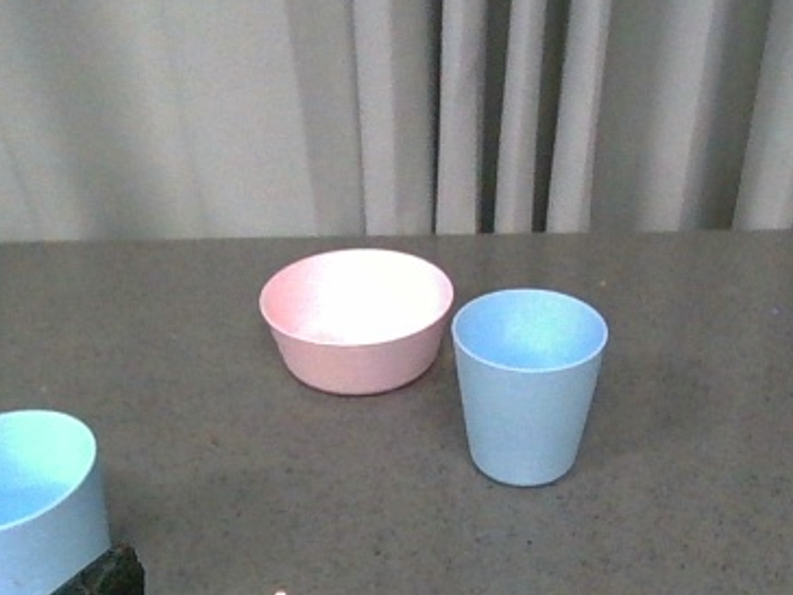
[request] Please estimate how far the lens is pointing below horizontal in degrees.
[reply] 28°.
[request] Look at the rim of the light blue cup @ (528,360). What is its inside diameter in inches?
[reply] 2.8 inches.
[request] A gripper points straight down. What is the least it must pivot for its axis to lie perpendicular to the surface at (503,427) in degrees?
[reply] 81°.
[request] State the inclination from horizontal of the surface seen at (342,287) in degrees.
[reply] 62°.
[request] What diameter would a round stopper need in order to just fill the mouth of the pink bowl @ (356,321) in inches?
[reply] 4.5 inches.
